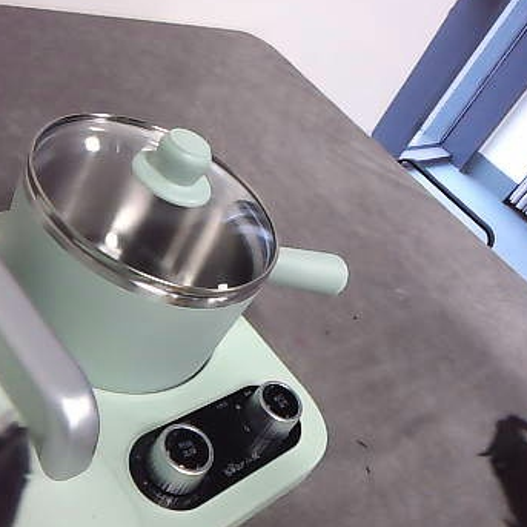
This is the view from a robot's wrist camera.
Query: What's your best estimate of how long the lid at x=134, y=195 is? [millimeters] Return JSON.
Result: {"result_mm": 153}
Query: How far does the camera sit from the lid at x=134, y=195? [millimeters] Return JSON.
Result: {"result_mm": 398}
